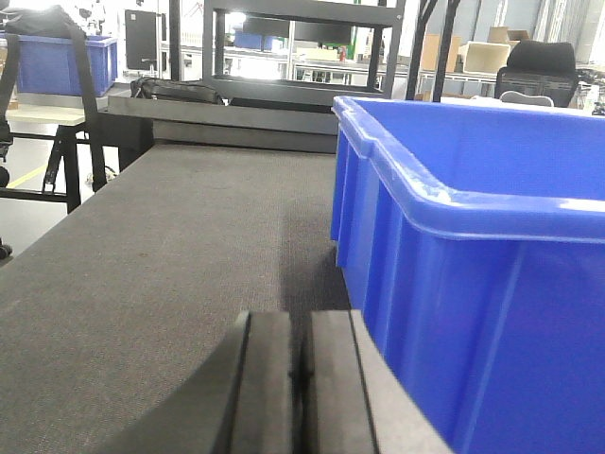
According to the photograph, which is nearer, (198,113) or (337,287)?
(337,287)

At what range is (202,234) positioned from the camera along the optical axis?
0.570 m

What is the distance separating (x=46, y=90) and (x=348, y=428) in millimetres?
1464

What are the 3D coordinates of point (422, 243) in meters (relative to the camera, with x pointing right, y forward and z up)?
(0.063, 0.224, -0.018)

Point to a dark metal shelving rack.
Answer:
[302,52]

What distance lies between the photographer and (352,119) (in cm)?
36.1

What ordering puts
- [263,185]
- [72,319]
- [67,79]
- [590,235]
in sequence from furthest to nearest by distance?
[67,79] > [263,185] > [72,319] > [590,235]

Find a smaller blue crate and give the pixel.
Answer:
(58,63)

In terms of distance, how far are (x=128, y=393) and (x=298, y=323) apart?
0.487ft

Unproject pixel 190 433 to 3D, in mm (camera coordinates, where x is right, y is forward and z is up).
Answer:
(-14, 65, -31)

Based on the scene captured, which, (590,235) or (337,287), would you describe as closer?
(590,235)

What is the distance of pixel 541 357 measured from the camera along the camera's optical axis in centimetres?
22.4

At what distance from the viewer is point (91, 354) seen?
0.349m

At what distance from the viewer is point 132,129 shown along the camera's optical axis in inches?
51.87

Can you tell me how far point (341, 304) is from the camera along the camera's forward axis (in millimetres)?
433

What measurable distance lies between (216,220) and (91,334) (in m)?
0.262

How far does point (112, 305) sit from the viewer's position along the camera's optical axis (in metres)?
0.411

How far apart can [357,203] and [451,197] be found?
0.599 feet

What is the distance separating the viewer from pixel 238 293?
1.443 ft
